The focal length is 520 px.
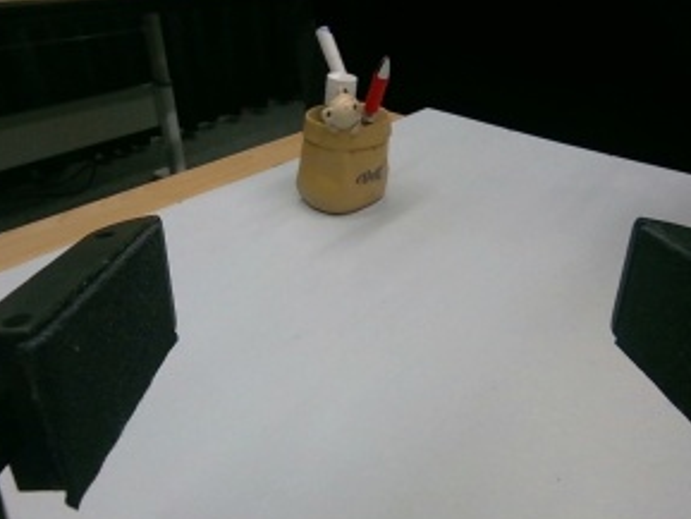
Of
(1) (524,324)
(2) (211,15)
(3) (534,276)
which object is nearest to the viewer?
(1) (524,324)

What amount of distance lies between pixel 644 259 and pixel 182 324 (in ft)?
0.965

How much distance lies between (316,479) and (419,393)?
77mm

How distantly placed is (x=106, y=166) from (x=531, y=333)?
7.127 feet

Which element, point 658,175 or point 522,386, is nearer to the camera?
point 522,386

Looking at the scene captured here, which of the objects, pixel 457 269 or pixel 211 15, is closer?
pixel 457 269

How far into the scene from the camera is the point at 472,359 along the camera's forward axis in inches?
12.20

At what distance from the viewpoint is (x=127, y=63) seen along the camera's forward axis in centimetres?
204.0

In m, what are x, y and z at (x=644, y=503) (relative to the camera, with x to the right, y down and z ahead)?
(0.137, 0.112, 0.231)

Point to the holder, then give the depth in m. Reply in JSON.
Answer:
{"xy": [343, 161], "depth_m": 0.432}

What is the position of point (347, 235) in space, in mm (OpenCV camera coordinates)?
(2, -20, 431)

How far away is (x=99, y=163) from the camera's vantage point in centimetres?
215.1

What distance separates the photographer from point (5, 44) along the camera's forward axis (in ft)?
5.640

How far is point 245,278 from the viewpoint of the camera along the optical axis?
0.380 m

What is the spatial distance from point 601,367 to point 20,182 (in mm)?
2152

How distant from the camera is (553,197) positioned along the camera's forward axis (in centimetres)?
49.1

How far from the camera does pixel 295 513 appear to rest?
229 millimetres

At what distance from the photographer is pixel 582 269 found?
391 millimetres
